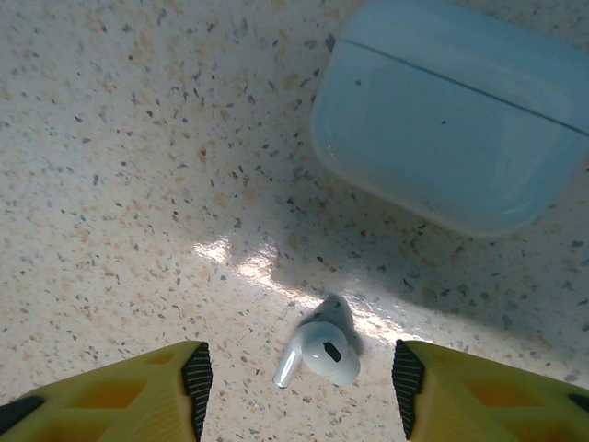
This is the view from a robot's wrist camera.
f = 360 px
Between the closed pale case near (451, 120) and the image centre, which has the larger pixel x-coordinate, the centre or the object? The object.
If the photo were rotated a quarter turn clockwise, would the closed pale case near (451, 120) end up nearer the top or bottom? Bottom.
